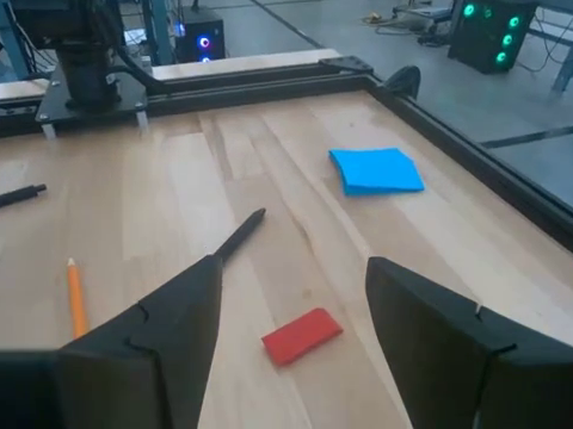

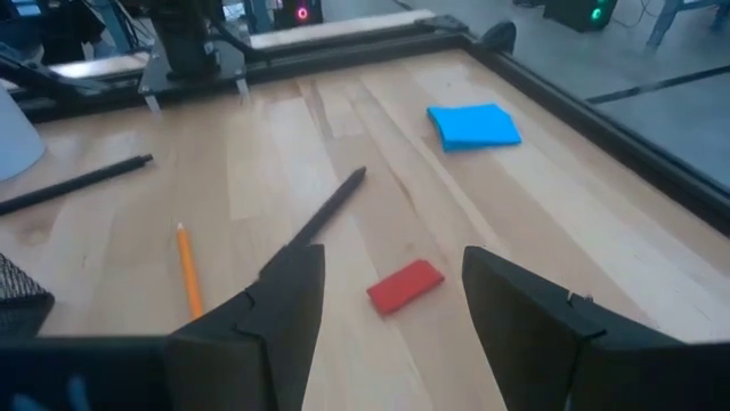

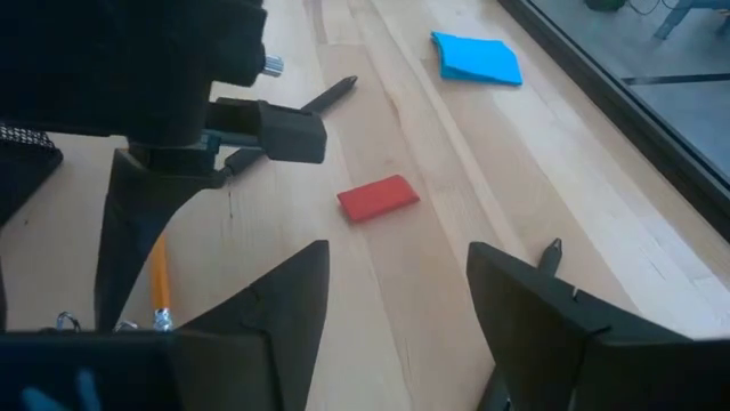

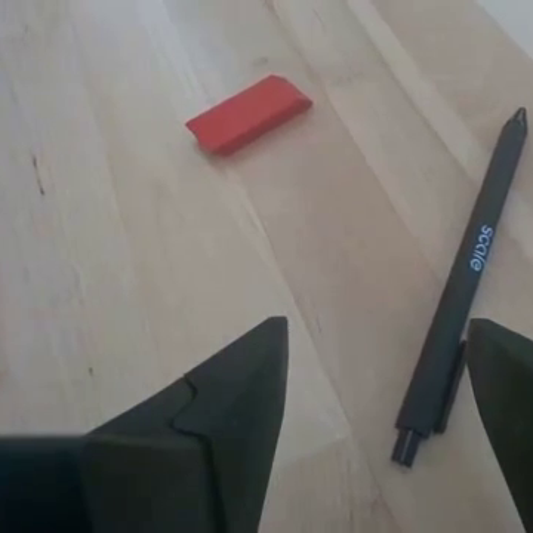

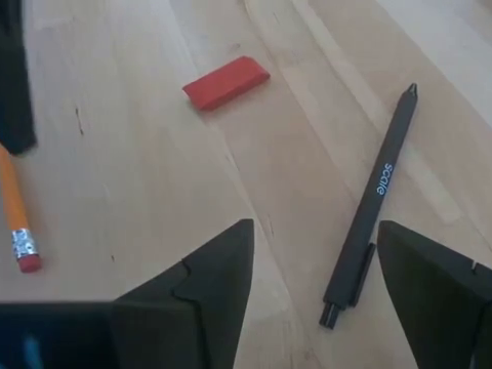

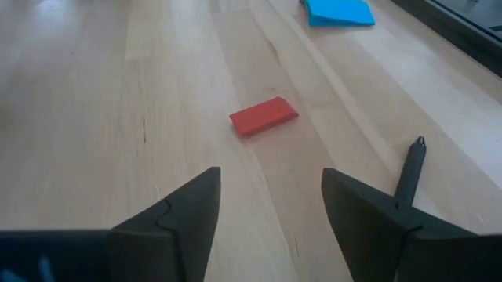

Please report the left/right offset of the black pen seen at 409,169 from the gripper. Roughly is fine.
9 centimetres to the right.
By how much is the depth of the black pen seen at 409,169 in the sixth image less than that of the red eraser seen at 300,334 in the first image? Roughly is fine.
8 centimetres.
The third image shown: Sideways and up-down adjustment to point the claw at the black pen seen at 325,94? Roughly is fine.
4 centimetres to the left / 4 centimetres up.
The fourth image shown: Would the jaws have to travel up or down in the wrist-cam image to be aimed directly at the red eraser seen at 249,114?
Up.
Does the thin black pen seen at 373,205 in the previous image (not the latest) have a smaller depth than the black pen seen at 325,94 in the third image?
Yep.
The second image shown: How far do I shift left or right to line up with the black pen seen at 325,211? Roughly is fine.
4 centimetres to the left.
